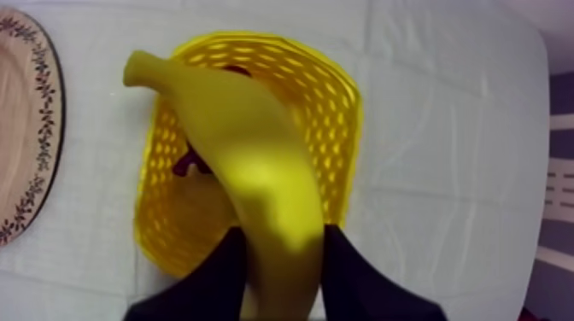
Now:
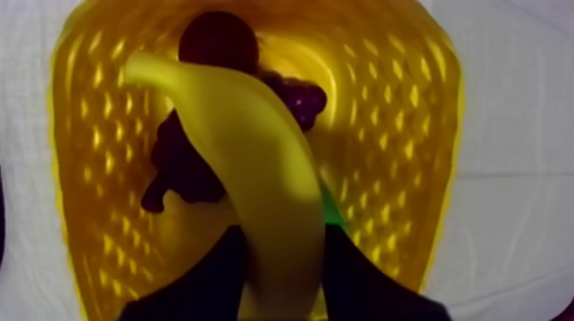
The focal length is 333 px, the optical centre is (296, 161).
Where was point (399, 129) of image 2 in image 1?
[332, 139]
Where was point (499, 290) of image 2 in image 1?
[430, 297]
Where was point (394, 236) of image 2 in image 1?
[328, 203]
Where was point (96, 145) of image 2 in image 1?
[167, 117]
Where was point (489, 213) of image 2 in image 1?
[411, 224]
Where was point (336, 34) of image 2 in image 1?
[300, 86]
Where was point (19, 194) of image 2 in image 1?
[74, 161]
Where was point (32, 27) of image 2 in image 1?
[112, 52]
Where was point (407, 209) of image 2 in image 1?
[335, 184]
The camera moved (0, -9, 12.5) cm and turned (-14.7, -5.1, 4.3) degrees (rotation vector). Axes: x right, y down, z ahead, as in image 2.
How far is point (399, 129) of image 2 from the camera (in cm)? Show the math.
Match in image 1: (332, 139)
Lens distortion: small
Corrected for the turn = (332, 139) rotated by (14.7, 5.1, -4.3) degrees = (360, 45)
Parallax in y = 45 − 129 = -84 px
Pixels from centre = 45 − 161 = -116 px
Depth = (focal length × move down − pixels from centre × move ahead) ÷ parallax = (333 × (-9) − (-116) × 12.5) ÷ (-84) = (-2997 − (-1450)) ÷ (-84) = -1547 ÷ (-84) = 18.4 cm
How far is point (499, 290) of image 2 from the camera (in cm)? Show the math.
Match in image 1: (430, 297)
Lens distortion: too large to triangulate
Depth ≈ 33.6 cm
